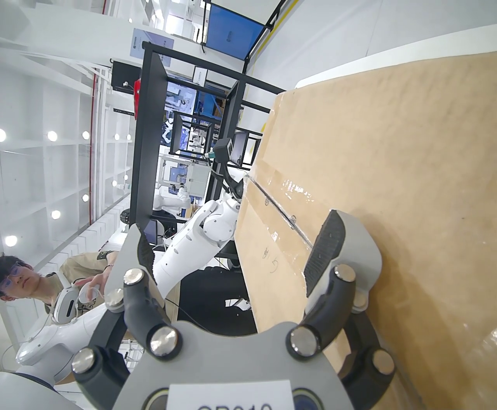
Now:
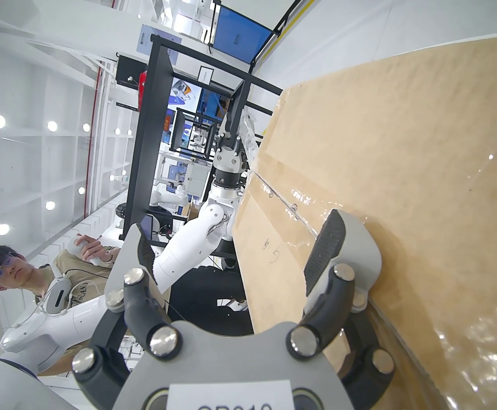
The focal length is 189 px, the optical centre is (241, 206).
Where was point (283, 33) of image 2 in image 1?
[275, 27]
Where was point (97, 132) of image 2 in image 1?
[97, 139]
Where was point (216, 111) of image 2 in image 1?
[213, 110]
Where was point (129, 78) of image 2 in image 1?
[125, 83]
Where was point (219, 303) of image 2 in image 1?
[227, 304]
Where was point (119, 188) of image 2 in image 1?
[122, 193]
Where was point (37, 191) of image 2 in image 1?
[42, 201]
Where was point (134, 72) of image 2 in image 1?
[129, 77]
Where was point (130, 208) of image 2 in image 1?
[134, 214]
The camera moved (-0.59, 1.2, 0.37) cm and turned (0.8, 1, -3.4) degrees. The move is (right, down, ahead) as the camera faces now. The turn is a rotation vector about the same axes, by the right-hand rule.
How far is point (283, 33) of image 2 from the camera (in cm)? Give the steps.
Match in image 1: (275, 27)
Lens distortion: too large to triangulate
Depth ~ 264.0 cm
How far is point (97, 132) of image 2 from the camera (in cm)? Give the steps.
Match in image 1: (97, 139)
Lens distortion: small
Corrected for the turn = (97, 139) rotated by (-0.8, -1, 3.4) degrees = (97, 133)
Shift in y = 133 - 132 = 1 px, too small to triangulate
Depth ~ 460.0 cm
